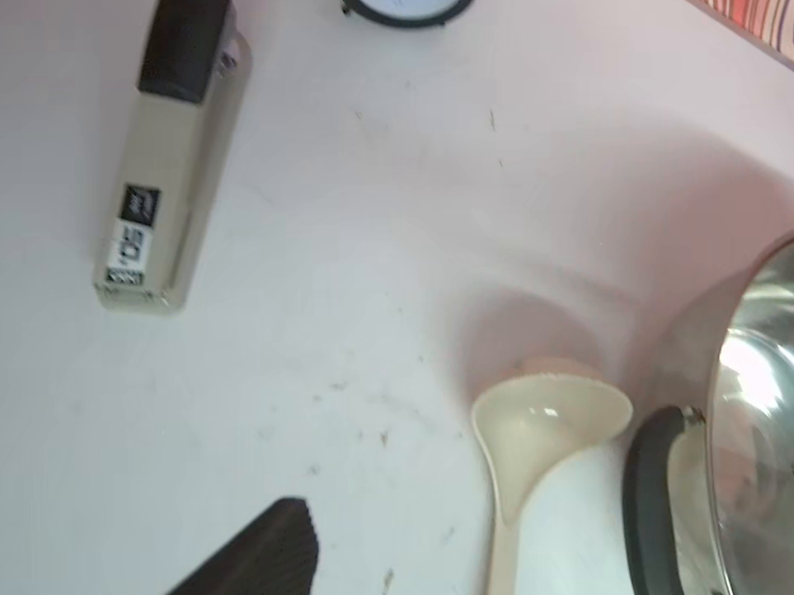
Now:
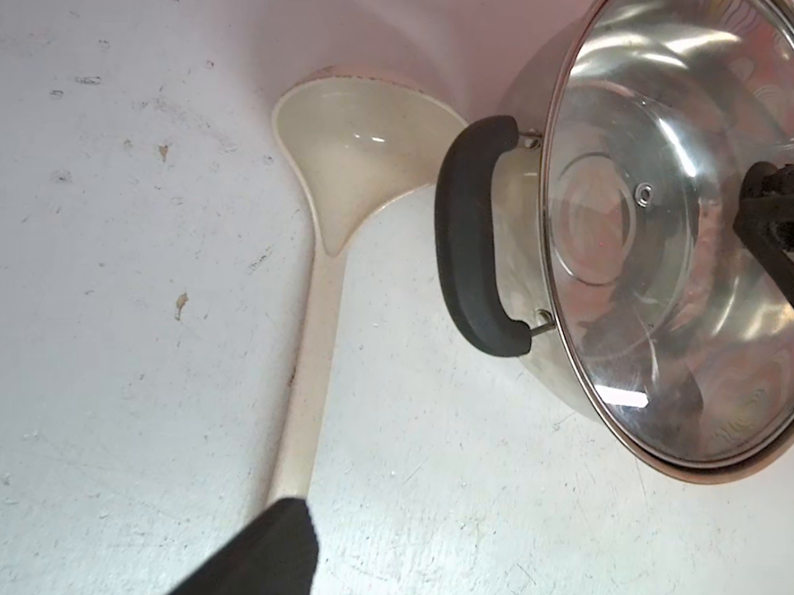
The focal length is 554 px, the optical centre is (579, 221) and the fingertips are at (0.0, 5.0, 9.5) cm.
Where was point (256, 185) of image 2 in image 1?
[449, 461]
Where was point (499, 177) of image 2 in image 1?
[672, 466]
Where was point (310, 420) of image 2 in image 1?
out of view
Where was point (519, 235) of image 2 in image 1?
[684, 513]
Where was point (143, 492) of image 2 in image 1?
out of view
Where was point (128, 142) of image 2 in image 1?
[360, 434]
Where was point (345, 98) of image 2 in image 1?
[529, 385]
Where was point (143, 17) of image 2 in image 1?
[377, 329]
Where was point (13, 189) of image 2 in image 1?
[280, 482]
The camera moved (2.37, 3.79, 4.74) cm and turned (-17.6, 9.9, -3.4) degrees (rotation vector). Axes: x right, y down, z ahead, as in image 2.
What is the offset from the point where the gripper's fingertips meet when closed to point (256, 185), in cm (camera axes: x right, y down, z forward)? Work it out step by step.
Same point in image 1: (449, 461)
Lens distortion: small
Without the rotation = (449, 461) rotated by (17.6, -9.9, 3.4) degrees = (348, 275)
Disparity in x = 348 − 256 = 92 px
Pixels from centre = 348 − 579 = -231 px
Depth = (focal length × move right − pixels from centre × move ahead) ÷ disparity = (554 × 2.37 − (-231) × 4.74) ÷ 92 = (1312.98 − (-1094.94)) ÷ 92 = 2407.92 ÷ 92 = 26.2 cm
Right of the camera = (x − centre x) × depth ÷ focal length = (256 − 579) × 26.2 ÷ 554 = -15.3 cm
Down from the camera = (y − centre y) × depth ÷ focal length = (185 − 221) × 26.2 ÷ 554 = -1.7 cm
Offset = (right, down, depth) − fingertips = (-15.3, -1.7, 26.2) − (0.0, 5.0, 9.5) = (-15.3, -6.7, 16.7) cm
Between the fingers? no
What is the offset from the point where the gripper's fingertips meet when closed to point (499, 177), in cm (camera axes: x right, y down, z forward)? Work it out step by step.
Same point in image 1: (672, 466)
Lens distortion: small, but non-square pixels can throw off triangulation
Depth by eye ≈ 22.9 cm
Right of the camera = (x − centre x) × depth ÷ focal length = (499 − 579) × 22.9 ÷ 554 = -3.3 cm
Down from the camera = (y − centre y) × depth ÷ focal length = (177 − 221) × 22.9 ÷ 554 = -1.8 cm
Offset = (right, down, depth) − fingertips = (-3.3, -1.8, 22.9) − (0.0, 5.0, 9.5) = (-3.3, -6.8, 13.4) cm
Between the fingers? no
